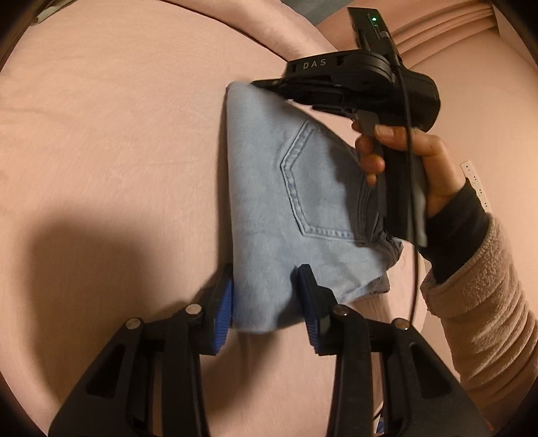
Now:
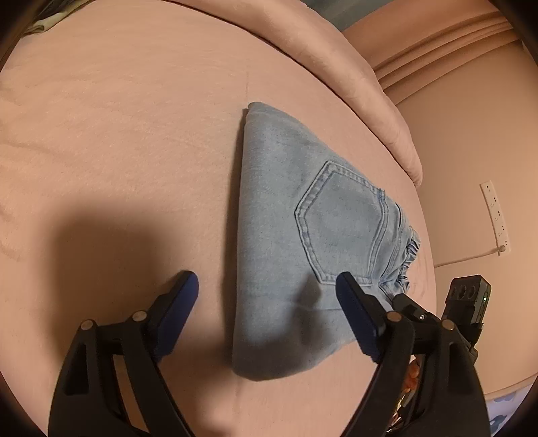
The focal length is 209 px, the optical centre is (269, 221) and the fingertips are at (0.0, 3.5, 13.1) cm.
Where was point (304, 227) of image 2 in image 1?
[290, 179]
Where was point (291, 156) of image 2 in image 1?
[271, 119]
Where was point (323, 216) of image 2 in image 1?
[309, 170]
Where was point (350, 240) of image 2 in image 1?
[338, 195]
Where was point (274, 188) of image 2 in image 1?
[259, 145]
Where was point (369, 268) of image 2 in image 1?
[360, 225]
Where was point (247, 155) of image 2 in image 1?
[231, 120]
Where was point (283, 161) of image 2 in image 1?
[264, 124]
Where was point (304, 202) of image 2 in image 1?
[289, 155]
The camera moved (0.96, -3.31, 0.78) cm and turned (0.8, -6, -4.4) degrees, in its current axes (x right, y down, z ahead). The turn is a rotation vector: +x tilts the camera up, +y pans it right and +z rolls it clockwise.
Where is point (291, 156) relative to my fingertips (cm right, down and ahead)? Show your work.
Same point in image 1: (271, 119)
Lens distortion: too large to triangulate
Estimated depth ≈ 15.0 cm
Right of the camera = (x - centre x) × depth / focal length = (291 - 269) × 15.0 / 209 = 1.6 cm
Down from the camera = (y - centre y) × depth / focal length = (156 - 221) × 15.0 / 209 = -4.7 cm
Offset = (right, down, depth) - fingertips = (1.6, -4.7, 15.0) - (0.0, 3.5, 13.1) = (1.6, -8.2, 1.9) cm
If I closed now, would that point be between the fingertips? no
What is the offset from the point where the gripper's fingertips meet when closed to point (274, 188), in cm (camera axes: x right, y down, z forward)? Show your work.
Same point in image 1: (259, 145)
Lens distortion: too large to triangulate
Estimated depth ≈ 13.6 cm
Right of the camera = (x - centre x) × depth / focal length = (274 - 269) × 13.6 / 209 = 0.3 cm
Down from the camera = (y - centre y) × depth / focal length = (188 - 221) × 13.6 / 209 = -2.1 cm
Offset = (right, down, depth) - fingertips = (0.3, -2.1, 13.6) - (0.0, 3.5, 13.1) = (0.3, -5.6, 0.5) cm
If I closed now, would that point be between the fingertips? no
